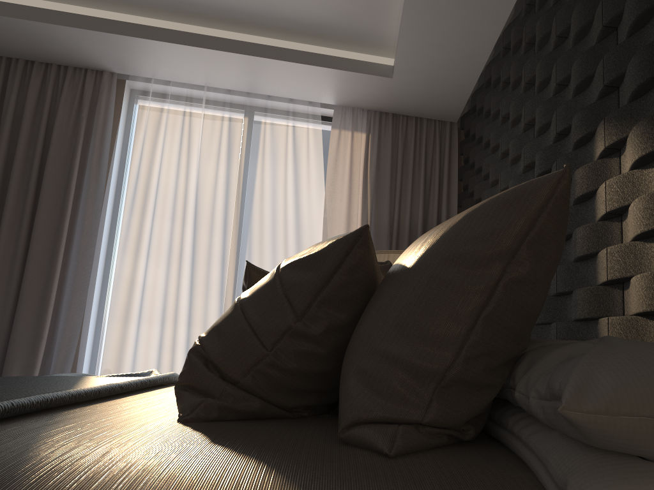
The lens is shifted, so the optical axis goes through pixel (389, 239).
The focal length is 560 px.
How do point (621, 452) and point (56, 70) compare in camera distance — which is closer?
point (621, 452)

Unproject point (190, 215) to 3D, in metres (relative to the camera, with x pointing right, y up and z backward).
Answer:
(-1.36, 0.17, -3.86)

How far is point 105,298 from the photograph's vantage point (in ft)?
11.8

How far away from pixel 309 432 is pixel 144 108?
3.49 m

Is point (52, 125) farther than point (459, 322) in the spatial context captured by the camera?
Yes

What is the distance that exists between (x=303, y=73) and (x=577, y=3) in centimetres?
207

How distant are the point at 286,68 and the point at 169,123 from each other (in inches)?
36.5

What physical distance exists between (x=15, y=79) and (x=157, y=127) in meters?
0.90

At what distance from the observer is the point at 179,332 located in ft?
12.2

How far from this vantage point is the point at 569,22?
82.3 inches

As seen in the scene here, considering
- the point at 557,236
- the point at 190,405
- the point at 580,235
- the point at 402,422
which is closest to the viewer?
the point at 402,422

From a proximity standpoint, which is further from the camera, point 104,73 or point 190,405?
point 104,73

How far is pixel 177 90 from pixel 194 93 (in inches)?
4.6

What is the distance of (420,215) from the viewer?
13.4 feet

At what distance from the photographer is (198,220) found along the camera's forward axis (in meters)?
3.77

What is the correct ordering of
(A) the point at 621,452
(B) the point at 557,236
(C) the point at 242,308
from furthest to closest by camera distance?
(C) the point at 242,308 > (B) the point at 557,236 > (A) the point at 621,452

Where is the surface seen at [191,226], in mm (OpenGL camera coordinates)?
(-1353, 91, -3850)

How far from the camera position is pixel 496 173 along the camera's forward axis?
303 cm

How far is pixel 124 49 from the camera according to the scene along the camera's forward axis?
3.49m

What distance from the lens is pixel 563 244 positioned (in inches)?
39.3

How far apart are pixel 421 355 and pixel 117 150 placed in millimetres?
3485

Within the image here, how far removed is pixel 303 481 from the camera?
705 millimetres

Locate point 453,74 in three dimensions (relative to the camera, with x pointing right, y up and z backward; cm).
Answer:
(42, 105, -358)
